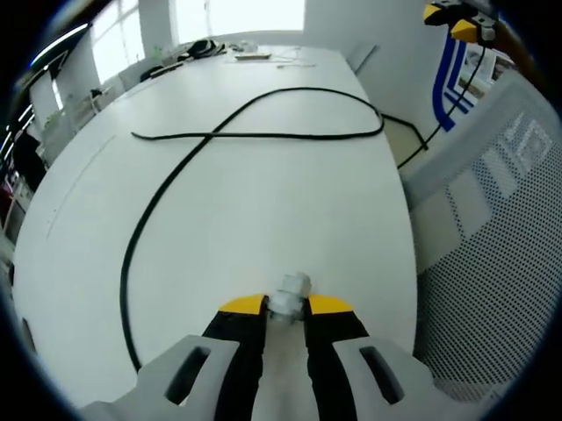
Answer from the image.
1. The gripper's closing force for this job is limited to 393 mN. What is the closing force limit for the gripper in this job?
The closing force limit is 393 mN.
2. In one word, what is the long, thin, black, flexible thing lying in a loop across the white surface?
Cable
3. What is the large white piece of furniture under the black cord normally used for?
It is a table, normally used for working at or putting things on.
4. Can you tell how far pixel (309, 267) is from the camera? No need to be exact. Tell me briefly.
Roughly 0.14 meters.
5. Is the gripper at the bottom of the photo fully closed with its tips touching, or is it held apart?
The gripper is held slightly apart, with a small pale object between its tips.
6. How much farther than pixel (257, 323) is the spot located at (291, 288) from the camera? No need to be exact. Answer in a sentence.
The spot located at (291, 288) is farther by 0.03 meters.
